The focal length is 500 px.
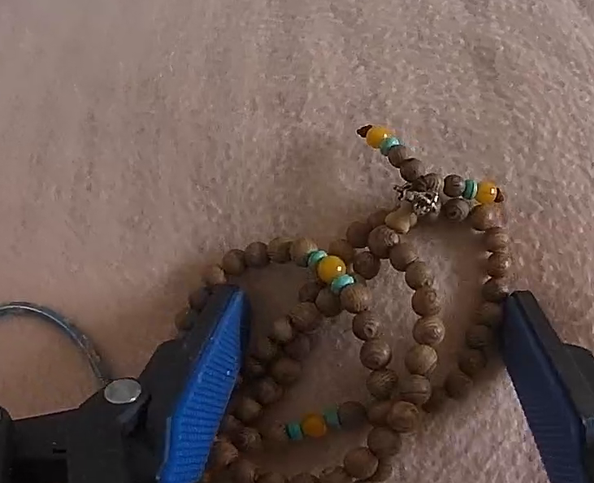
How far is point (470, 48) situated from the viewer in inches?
5.57

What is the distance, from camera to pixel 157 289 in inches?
5.12

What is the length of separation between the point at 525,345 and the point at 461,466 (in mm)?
34

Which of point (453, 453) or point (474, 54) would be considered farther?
point (474, 54)

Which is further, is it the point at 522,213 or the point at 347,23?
the point at 347,23

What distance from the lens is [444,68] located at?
5.52 inches

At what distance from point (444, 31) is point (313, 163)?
0.063 meters

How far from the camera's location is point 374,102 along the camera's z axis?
139mm

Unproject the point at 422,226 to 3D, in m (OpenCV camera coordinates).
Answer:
(0.032, -0.004, 0.124)

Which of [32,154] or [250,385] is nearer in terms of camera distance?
[250,385]

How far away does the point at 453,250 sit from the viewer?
0.120m

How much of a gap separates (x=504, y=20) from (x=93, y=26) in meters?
0.155

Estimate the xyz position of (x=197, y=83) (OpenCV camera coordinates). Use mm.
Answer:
(-33, -49, 152)

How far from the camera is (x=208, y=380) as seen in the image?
0.300ft

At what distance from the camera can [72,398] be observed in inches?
4.82

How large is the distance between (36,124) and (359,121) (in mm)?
114

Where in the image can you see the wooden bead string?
(406,332)

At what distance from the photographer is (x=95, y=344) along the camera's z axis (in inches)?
4.99
